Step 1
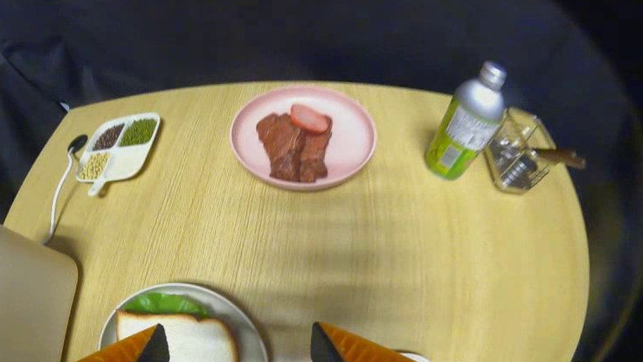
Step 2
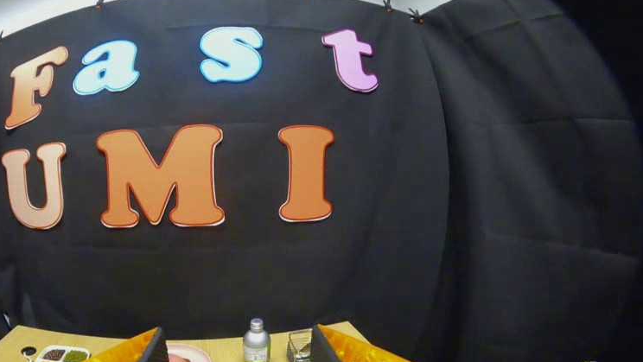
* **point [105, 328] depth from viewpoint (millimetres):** 624
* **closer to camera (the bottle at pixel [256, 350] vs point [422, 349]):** bottle at pixel [256, 350]
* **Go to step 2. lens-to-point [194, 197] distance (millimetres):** 739
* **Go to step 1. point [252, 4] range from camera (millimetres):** 432
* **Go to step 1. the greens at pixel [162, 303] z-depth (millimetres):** 252
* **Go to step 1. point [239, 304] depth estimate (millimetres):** 281
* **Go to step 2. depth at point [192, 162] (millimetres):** 741
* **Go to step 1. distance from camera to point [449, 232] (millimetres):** 347
